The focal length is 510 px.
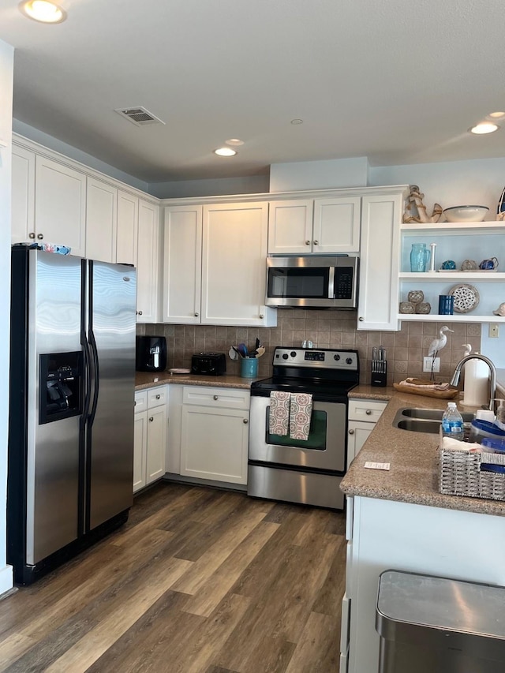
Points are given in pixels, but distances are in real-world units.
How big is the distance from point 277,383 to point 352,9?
252 cm

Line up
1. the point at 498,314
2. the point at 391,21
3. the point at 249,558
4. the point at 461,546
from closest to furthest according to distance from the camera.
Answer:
the point at 461,546 < the point at 391,21 < the point at 249,558 < the point at 498,314

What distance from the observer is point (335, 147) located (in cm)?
363

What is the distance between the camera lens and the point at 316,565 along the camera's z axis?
283 centimetres

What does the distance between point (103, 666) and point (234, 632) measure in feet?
1.84

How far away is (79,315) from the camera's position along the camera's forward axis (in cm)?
275

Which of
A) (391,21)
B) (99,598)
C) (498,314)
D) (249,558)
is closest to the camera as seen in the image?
(391,21)

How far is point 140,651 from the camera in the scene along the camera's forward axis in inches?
81.4

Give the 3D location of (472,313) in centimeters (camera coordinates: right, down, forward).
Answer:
(165, -17, 382)

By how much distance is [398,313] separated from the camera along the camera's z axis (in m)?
3.80

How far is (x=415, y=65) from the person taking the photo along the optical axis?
2.40m

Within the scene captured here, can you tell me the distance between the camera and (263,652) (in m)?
2.09

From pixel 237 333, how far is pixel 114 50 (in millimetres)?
2533

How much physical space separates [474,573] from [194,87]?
2.53 m

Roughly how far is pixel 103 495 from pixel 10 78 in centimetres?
226

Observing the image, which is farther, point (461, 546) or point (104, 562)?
point (104, 562)

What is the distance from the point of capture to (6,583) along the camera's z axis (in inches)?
96.3

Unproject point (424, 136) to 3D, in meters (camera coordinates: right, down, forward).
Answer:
(1.14, -1.32, 3.36)

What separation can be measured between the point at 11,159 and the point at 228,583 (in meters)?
2.40

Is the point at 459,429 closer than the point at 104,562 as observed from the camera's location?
Yes

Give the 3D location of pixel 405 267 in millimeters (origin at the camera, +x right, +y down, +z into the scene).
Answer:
(1200, -537, 3977)

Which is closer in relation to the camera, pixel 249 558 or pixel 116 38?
pixel 116 38

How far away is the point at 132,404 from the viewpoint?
328cm
